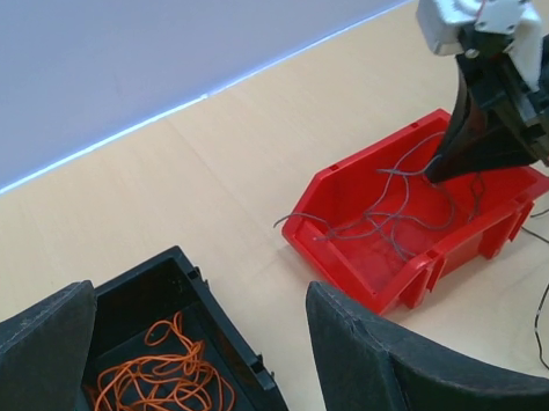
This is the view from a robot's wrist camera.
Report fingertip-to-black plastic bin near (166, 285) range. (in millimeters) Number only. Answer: 230
